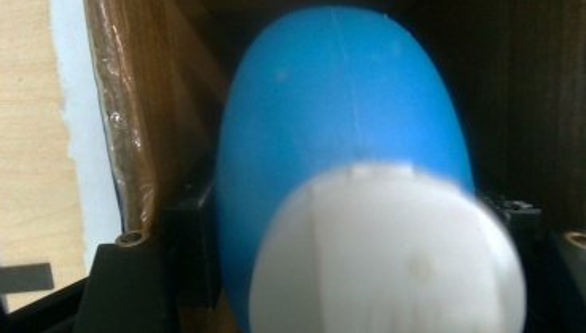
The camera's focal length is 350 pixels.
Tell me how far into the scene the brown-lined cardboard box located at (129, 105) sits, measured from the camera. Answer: Estimated at 7.1 cm.
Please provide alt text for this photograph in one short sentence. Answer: A blue bottle with a white cap is seen from close above, between black gripper jaws and in front of a brown box interior.
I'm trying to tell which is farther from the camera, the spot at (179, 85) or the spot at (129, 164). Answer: That would be the spot at (179, 85).
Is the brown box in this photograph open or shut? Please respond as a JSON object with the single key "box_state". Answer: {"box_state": "open"}
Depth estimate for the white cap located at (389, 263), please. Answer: The depth is 5.3 cm.
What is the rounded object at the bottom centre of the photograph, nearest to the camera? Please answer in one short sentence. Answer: It appears to be the white cap of a blue bottle.
